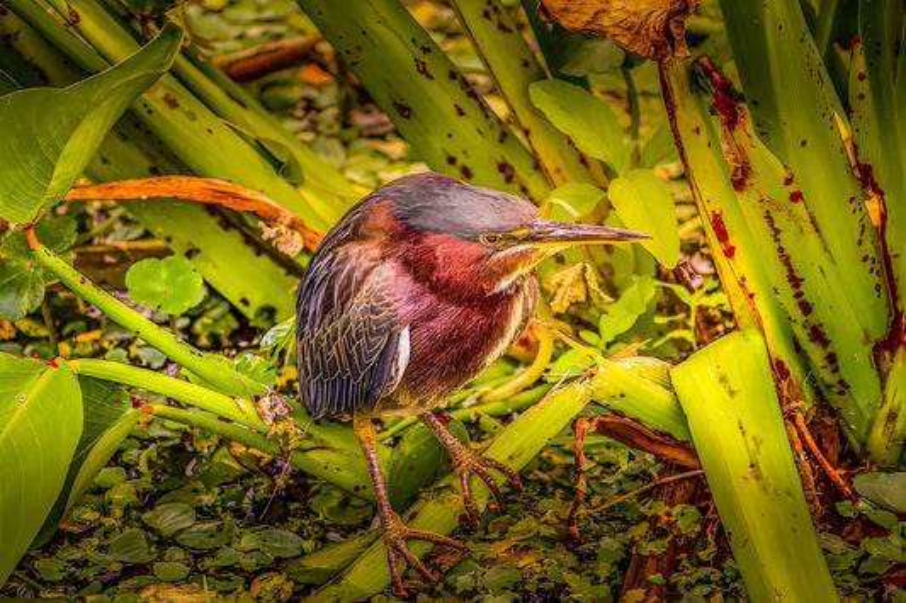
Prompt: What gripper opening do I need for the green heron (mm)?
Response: 103 mm.

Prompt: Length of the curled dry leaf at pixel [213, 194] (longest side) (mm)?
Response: 154 mm.

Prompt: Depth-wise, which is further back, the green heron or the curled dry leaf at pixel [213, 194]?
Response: The curled dry leaf.

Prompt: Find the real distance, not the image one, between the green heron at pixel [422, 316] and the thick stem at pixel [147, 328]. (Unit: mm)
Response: 167 mm.

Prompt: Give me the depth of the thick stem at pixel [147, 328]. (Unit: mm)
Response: 730 mm.

